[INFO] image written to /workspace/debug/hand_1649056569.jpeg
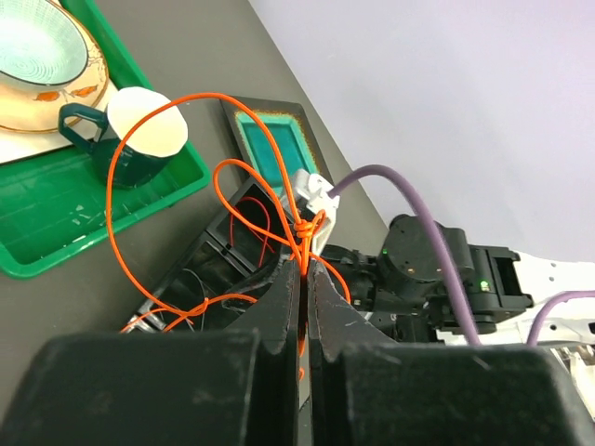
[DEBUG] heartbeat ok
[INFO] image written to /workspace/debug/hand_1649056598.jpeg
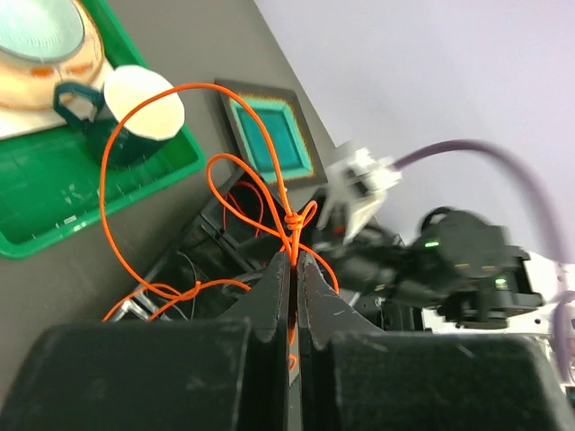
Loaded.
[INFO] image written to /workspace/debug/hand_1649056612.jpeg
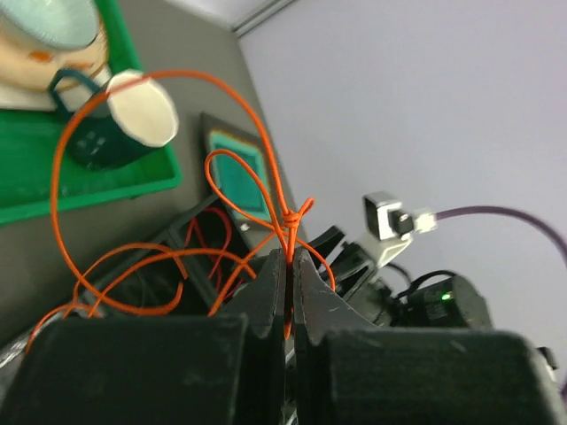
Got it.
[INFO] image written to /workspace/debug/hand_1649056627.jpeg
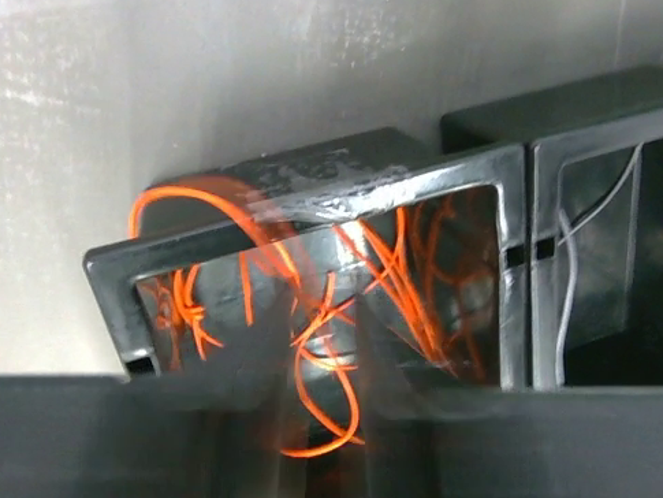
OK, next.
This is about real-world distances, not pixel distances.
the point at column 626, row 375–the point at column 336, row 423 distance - 15.0 cm.
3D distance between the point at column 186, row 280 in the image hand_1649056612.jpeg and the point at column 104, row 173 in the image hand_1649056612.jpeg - 17.0 cm.
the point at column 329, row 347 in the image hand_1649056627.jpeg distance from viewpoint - 24.9 cm.
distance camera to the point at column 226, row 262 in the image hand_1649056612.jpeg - 54.3 cm.
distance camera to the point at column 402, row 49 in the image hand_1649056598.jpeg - 69.1 cm.
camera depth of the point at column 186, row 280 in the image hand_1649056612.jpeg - 41.4 cm.
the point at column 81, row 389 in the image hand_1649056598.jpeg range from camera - 3.0 cm.
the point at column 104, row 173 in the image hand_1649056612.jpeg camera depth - 43.2 cm.
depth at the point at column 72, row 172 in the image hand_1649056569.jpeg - 42.1 cm.
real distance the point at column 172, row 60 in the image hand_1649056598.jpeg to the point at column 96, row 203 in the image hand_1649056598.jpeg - 27.9 cm.
